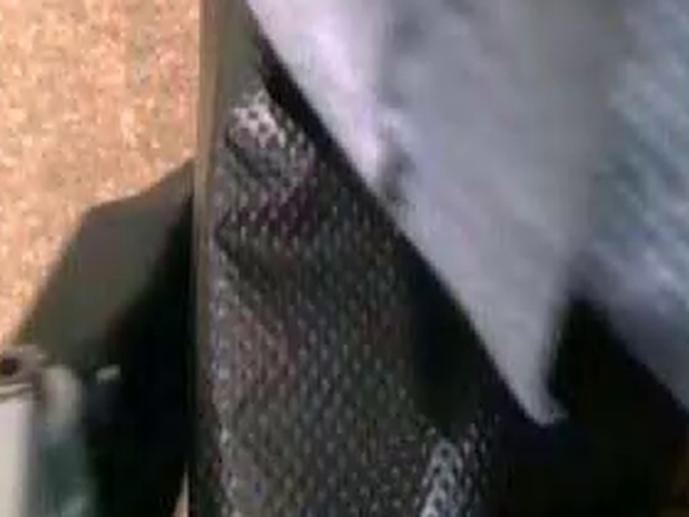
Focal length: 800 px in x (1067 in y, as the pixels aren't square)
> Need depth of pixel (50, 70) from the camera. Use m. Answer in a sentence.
Looking through the camera, pixel (50, 70) is about 0.314 meters away.
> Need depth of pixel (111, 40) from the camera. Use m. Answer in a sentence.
Looking through the camera, pixel (111, 40) is about 0.315 meters away.
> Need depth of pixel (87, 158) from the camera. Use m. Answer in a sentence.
Looking through the camera, pixel (87, 158) is about 0.311 meters away.
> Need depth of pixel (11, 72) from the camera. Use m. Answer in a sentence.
Looking through the camera, pixel (11, 72) is about 0.313 meters away.
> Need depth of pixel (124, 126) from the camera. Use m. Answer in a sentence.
Looking through the camera, pixel (124, 126) is about 0.312 meters away.
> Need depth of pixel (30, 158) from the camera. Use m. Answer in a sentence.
Looking through the camera, pixel (30, 158) is about 0.309 meters away.
